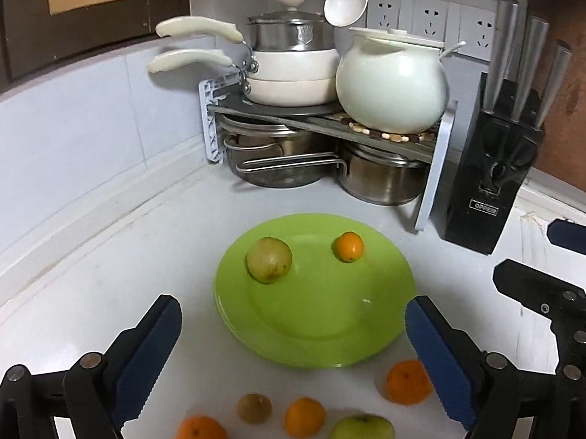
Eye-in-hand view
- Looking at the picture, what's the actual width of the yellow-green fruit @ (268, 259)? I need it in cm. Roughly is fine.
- 5 centimetres
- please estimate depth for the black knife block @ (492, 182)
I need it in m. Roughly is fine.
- 0.32 metres
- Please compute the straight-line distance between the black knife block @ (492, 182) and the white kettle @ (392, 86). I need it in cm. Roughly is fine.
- 18 centimetres
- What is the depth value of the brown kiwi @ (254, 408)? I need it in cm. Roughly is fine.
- 20 centimetres
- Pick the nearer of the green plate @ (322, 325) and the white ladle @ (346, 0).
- the green plate
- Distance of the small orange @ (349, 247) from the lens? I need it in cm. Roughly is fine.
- 35 centimetres
